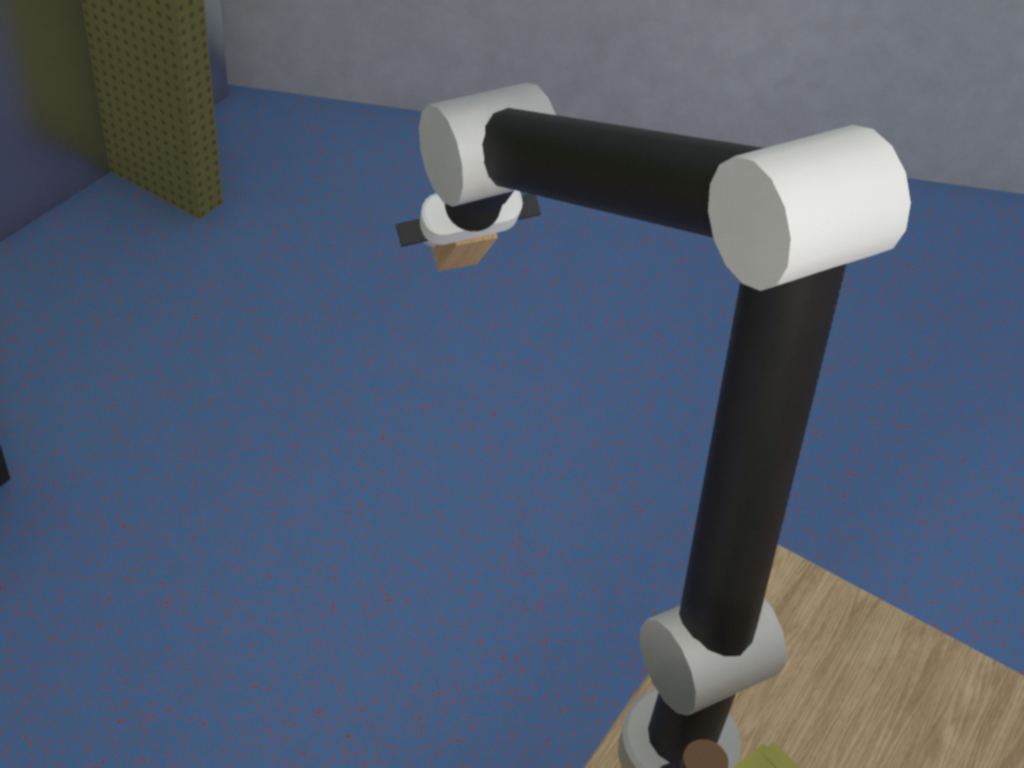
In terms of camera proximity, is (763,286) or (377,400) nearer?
(763,286)

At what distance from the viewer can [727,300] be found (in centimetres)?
292.3

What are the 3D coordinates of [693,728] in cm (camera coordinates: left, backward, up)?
(-14.0, -102.1, -26.5)

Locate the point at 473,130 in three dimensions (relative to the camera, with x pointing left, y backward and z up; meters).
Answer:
(0.027, -0.934, 0.178)

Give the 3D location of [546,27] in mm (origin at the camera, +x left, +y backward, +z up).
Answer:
(-81, -3126, 839)

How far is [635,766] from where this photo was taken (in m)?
1.06

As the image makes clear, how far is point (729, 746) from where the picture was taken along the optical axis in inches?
42.45

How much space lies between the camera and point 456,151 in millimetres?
933

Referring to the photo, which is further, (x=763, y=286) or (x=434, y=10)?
(x=434, y=10)

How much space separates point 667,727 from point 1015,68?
8.131 feet

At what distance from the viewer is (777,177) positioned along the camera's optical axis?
69.1cm

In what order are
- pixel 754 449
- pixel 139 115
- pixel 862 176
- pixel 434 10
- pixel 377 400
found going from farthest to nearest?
pixel 434 10
pixel 139 115
pixel 377 400
pixel 754 449
pixel 862 176

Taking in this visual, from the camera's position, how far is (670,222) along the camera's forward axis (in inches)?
31.60

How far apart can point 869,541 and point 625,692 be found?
1.938 ft

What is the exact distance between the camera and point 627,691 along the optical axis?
221.2cm

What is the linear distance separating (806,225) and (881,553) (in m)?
1.89

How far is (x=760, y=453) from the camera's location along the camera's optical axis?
0.82m

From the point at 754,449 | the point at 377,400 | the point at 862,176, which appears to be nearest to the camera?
the point at 862,176

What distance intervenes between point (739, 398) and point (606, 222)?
231.1 centimetres

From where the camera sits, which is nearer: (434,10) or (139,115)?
(139,115)

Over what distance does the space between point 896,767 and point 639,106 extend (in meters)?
2.35

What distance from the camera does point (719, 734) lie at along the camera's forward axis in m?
1.05

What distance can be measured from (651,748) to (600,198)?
474 mm
